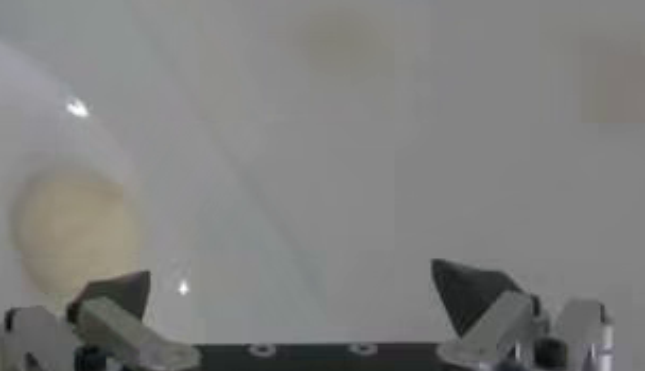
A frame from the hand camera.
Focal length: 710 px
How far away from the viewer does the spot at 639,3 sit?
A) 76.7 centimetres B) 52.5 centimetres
B
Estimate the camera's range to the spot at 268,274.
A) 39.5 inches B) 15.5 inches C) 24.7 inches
C
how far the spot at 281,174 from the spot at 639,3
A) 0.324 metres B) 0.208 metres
A
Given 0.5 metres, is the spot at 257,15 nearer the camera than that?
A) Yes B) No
B
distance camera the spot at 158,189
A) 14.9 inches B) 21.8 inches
B
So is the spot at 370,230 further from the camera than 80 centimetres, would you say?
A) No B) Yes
A
